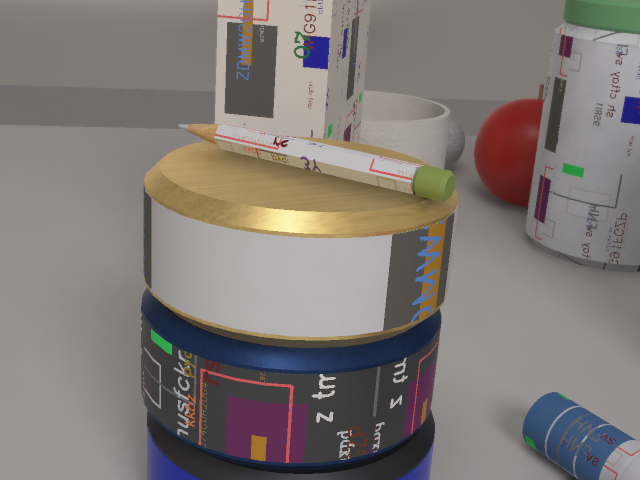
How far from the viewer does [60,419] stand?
313 millimetres

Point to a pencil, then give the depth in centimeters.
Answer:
(330, 159), 23.5 centimeters

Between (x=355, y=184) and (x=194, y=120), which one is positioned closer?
(x=355, y=184)

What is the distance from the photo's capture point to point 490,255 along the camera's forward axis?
50.3 centimetres

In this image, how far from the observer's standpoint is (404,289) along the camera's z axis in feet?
0.723

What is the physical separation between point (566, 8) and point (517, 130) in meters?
0.097

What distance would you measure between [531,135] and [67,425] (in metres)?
0.356

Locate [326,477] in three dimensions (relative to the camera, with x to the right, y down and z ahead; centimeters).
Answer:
(0.2, 6.1, 23.1)

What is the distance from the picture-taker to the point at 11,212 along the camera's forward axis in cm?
51.9

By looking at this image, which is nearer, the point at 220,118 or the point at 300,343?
the point at 300,343

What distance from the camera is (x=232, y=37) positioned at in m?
0.313

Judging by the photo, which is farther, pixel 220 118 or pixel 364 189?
pixel 220 118

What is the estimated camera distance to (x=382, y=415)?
0.231 meters

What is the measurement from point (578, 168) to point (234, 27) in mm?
240

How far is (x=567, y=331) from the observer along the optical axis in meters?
0.412

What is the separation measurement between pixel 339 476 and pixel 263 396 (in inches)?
1.26

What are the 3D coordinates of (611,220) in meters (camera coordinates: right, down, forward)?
(0.155, -0.010, 0.478)

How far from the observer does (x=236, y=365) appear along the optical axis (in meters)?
0.219
